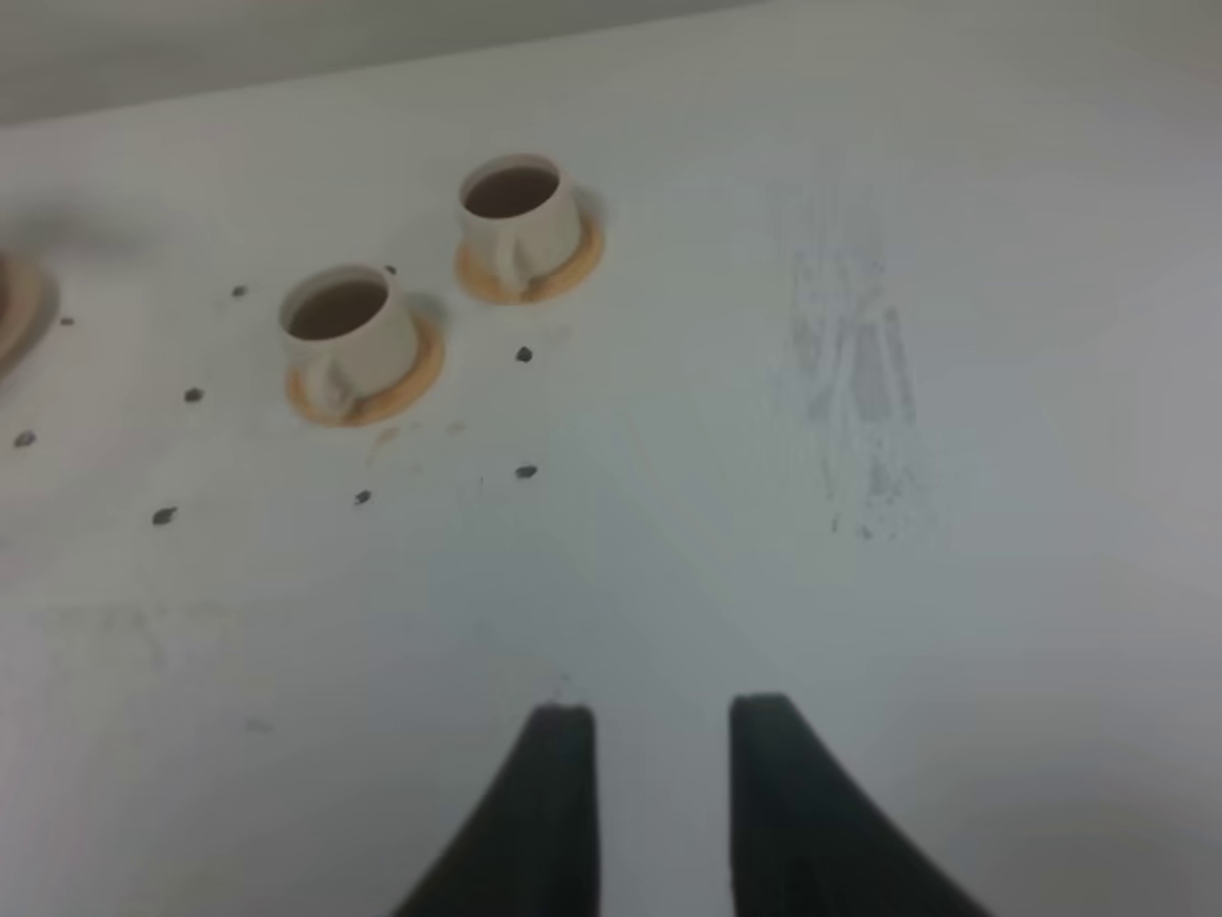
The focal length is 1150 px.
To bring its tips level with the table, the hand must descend 249 mm.
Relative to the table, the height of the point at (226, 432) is 0 mm.
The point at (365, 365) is 27 mm above the table.
